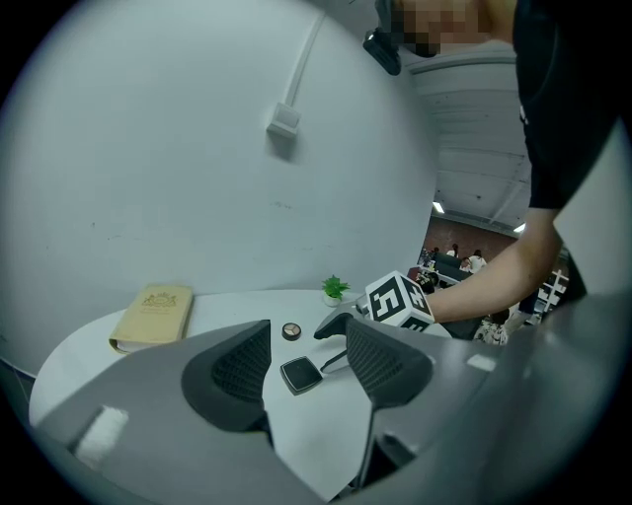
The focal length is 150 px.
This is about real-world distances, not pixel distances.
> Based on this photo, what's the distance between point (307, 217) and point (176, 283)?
The distance is about 501 millimetres.
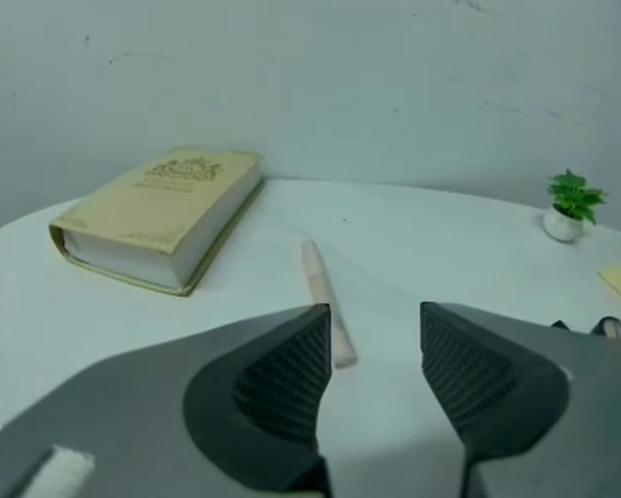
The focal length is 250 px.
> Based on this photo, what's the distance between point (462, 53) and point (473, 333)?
The distance is about 402 millimetres.
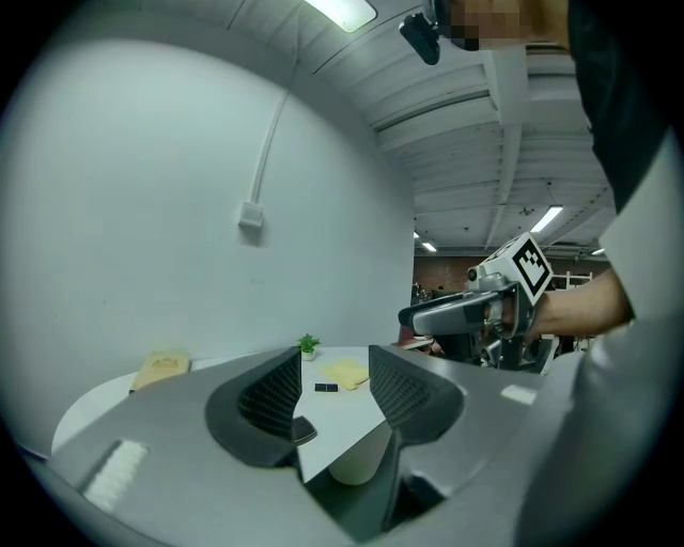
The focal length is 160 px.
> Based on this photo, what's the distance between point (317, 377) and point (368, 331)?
The distance is about 826 millimetres.
